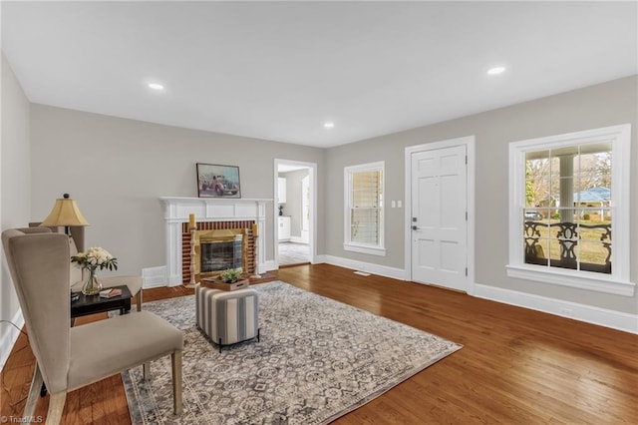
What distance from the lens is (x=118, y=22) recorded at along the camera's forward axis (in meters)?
2.14

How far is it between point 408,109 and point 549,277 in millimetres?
2711

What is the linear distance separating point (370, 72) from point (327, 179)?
3.94 meters

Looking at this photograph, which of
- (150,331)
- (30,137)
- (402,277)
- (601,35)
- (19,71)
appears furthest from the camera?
(402,277)

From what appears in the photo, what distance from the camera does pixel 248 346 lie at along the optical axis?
8.77 ft

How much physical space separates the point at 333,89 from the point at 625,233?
3.40 m

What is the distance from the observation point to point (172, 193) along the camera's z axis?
16.0 ft

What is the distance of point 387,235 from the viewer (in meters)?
5.54

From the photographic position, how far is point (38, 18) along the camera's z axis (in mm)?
2100

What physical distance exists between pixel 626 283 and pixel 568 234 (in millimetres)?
701

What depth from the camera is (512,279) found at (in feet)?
12.8

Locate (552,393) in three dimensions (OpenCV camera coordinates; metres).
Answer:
(1.59, 1.23, 2.03)

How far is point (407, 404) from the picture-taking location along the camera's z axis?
6.30ft

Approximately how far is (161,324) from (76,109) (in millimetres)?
3783

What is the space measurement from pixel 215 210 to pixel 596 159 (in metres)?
5.25

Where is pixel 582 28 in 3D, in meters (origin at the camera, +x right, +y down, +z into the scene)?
(1.95, -1.36, 2.21)

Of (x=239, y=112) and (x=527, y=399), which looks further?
(x=239, y=112)

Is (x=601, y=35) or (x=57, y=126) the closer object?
(x=601, y=35)

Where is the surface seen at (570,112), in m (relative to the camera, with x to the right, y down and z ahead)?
(2.86, -1.14, 3.40)

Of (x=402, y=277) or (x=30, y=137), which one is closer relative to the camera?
(x=30, y=137)

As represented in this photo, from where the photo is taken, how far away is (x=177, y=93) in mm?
3455

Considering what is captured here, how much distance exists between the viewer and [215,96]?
356cm

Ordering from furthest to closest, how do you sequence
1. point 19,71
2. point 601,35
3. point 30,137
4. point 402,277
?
point 402,277
point 30,137
point 19,71
point 601,35
